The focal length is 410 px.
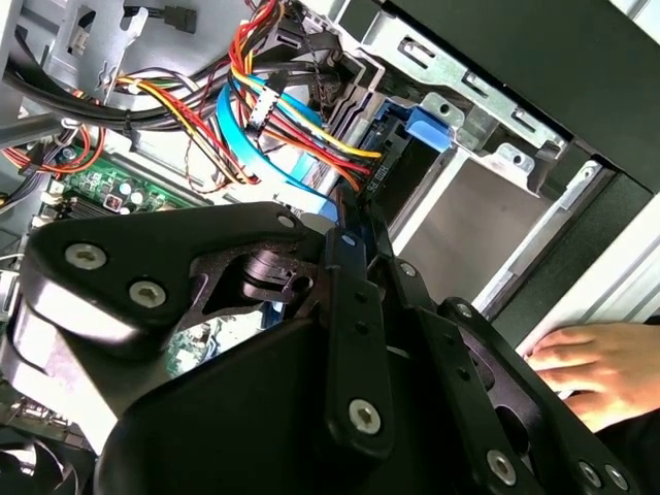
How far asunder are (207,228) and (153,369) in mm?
34

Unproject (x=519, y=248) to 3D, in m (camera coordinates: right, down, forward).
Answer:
(0.076, 0.001, 0.163)

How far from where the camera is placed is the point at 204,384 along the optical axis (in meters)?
0.067

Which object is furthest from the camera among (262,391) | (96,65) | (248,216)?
(96,65)

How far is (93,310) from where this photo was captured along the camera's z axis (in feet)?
0.214

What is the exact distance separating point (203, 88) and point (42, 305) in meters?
0.195

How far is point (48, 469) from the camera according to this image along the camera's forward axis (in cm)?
31.2

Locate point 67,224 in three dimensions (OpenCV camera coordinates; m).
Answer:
(-0.048, -0.004, 0.075)

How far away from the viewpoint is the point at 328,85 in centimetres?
24.0

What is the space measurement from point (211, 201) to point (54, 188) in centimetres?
10.9

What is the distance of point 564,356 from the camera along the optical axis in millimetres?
371

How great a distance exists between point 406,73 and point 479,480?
11.6 cm

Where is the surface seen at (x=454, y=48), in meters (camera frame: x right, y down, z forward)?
(0.040, -0.062, 0.128)

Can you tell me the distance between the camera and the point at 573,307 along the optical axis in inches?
15.11

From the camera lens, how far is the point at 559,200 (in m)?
0.155

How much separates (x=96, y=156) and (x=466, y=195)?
24.4 cm

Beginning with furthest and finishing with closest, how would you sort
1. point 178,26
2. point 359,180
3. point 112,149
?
point 112,149 → point 178,26 → point 359,180

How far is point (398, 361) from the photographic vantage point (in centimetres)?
9.2

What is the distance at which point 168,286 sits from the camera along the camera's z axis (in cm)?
7.4

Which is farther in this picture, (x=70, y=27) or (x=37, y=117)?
(x=37, y=117)

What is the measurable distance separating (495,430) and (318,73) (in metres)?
0.200

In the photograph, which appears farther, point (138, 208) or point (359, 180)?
point (138, 208)

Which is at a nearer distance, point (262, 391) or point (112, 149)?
point (262, 391)
